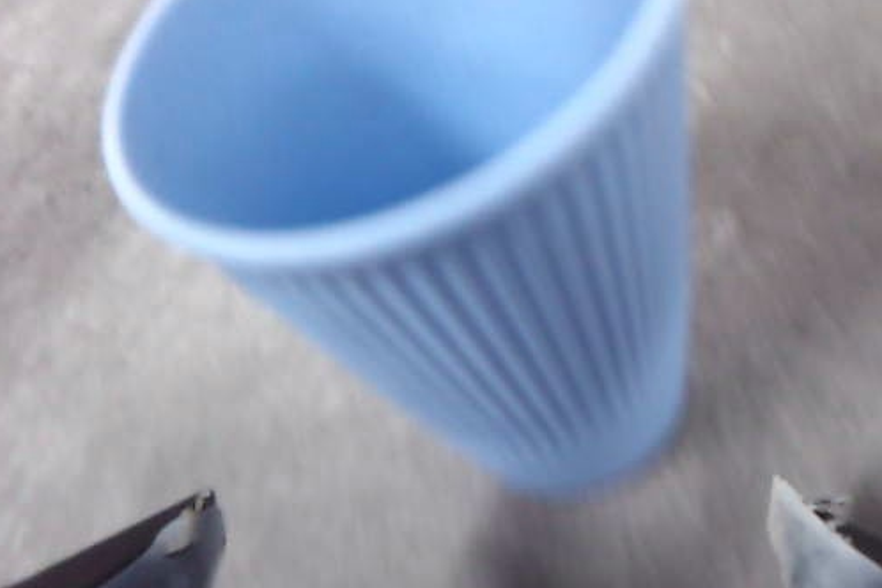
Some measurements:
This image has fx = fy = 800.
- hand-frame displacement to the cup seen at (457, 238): left by 0.005 m; up by 0.055 m; back by 0.036 m
